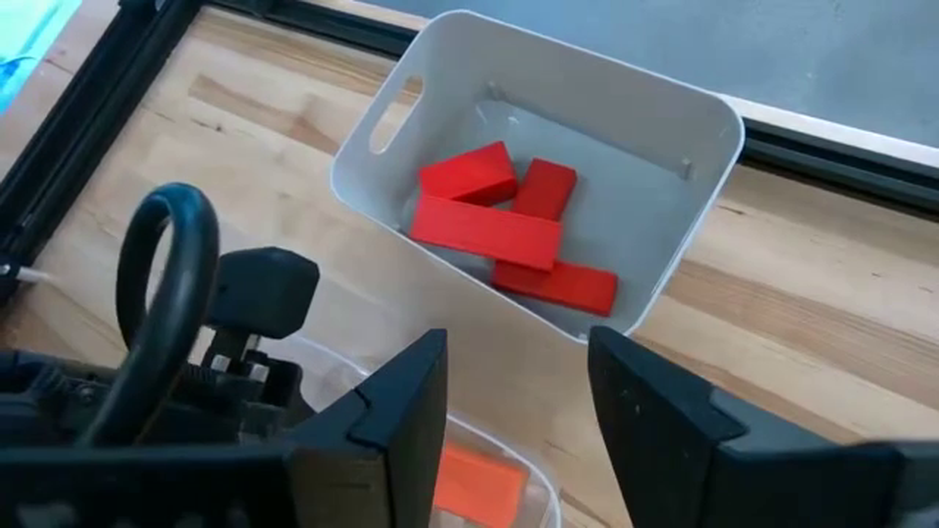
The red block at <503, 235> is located 18.4 centimeters from the end effector's fingertips.
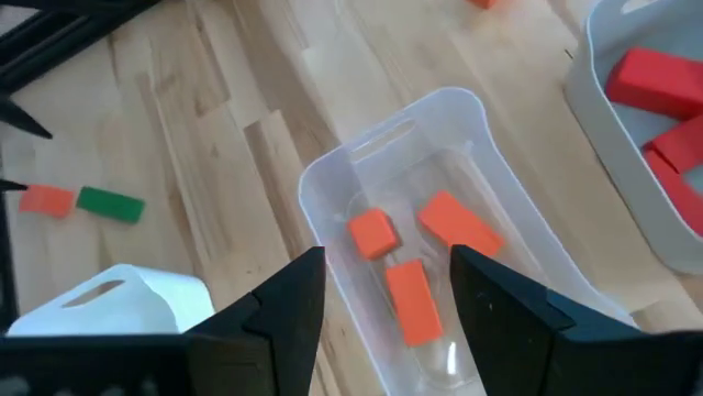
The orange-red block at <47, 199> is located 44.5 centimeters from the end effector's fingertips.
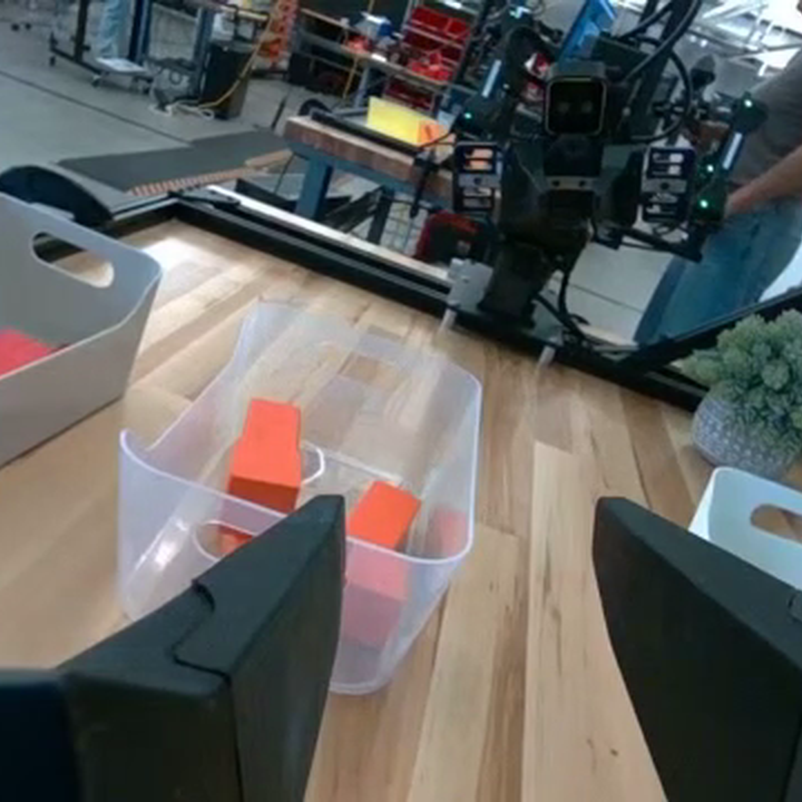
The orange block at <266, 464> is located 21.1 centimeters from the end effector's fingertips.
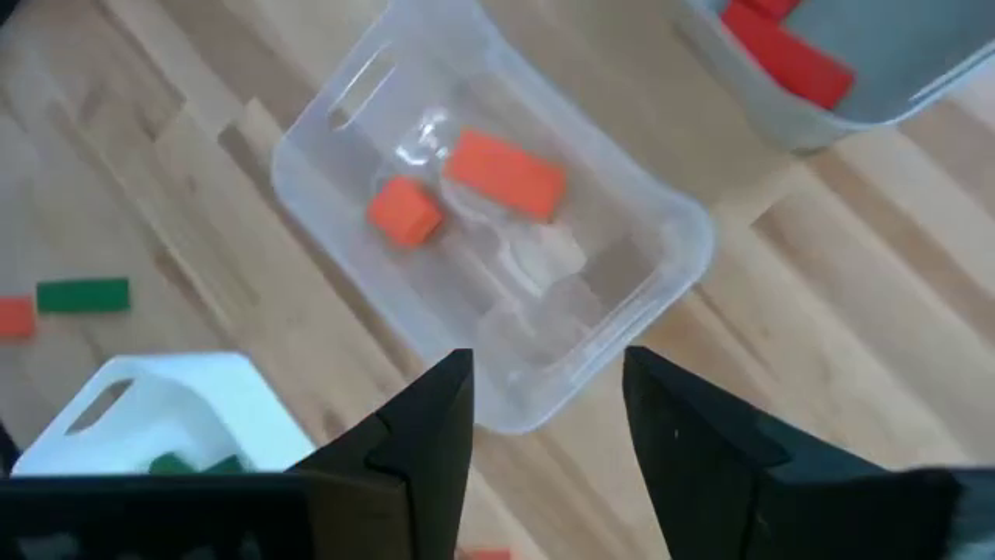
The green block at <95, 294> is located 43.6 centimeters from the end effector's fingertips.
